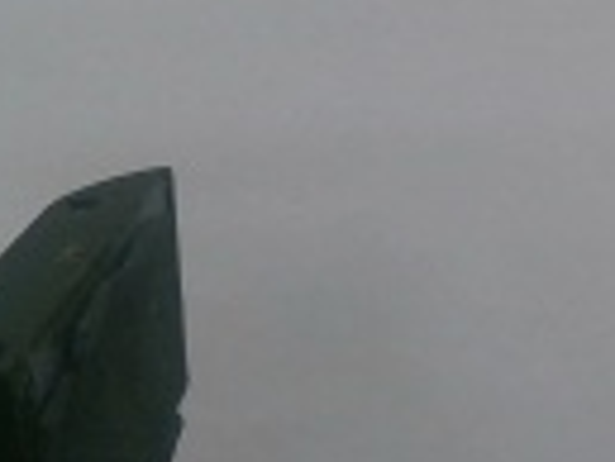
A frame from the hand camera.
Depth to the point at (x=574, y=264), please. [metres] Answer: 0.172 m
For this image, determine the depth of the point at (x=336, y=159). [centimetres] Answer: 18.2 cm
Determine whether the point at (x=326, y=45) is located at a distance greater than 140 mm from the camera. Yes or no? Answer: yes
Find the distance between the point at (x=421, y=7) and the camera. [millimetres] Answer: 208 mm
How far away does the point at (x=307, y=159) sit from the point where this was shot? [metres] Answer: 0.182 m
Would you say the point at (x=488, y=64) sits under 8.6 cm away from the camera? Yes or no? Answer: no
